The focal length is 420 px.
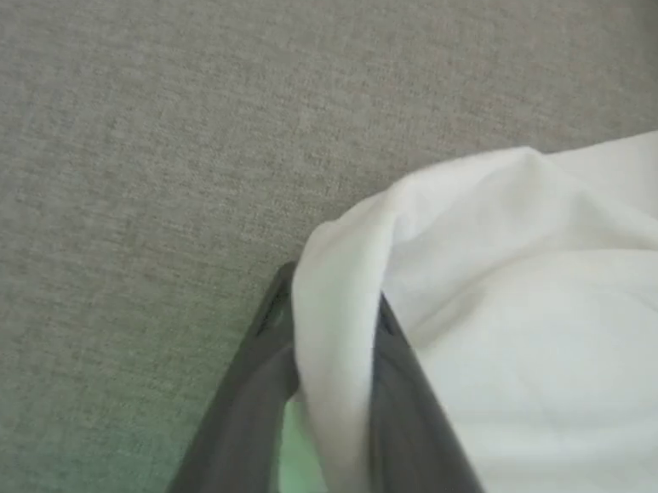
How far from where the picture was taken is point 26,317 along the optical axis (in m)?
0.095

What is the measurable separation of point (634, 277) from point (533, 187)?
39 millimetres

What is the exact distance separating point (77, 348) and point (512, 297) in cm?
11.0

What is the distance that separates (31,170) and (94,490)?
80 mm

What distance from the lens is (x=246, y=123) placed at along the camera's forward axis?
11.3 centimetres

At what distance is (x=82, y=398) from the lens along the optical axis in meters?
0.093

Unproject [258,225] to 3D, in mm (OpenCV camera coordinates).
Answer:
(-18, -6, 107)

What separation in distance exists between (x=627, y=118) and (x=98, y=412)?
7.01 inches

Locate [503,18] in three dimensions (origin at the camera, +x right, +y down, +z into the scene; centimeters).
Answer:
(5.8, -7.7, 13.9)

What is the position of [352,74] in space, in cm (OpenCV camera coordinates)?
(0.7, -5.1, 12.3)

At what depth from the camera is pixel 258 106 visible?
0.378 ft

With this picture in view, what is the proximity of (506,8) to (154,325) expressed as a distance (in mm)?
149

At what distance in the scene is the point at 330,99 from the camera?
0.392 feet

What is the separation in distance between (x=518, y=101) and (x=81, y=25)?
0.435ft

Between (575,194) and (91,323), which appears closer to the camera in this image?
(91,323)

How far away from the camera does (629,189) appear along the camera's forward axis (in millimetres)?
132

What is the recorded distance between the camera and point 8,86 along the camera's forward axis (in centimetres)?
10.6

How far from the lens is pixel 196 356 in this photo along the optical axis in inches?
3.89

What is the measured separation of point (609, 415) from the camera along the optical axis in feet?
0.377

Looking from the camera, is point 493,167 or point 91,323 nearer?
point 91,323
